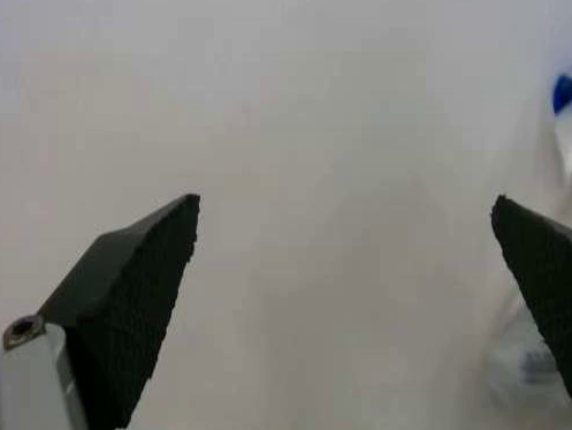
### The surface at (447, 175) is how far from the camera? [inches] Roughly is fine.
17 in

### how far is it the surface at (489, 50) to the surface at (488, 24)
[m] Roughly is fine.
0.02 m

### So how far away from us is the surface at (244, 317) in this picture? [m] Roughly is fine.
0.50 m

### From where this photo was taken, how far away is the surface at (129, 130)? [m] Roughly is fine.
0.46 m

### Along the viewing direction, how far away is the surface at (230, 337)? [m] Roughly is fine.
0.51 m

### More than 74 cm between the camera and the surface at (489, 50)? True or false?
False

